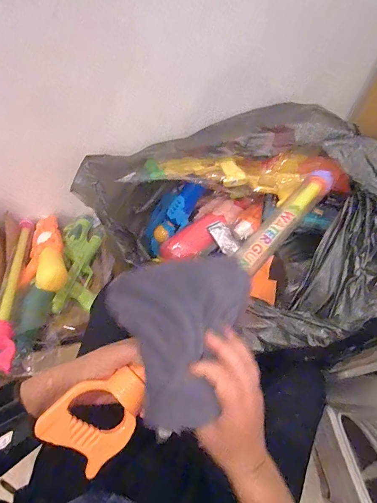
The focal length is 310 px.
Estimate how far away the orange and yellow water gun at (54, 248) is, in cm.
84.4
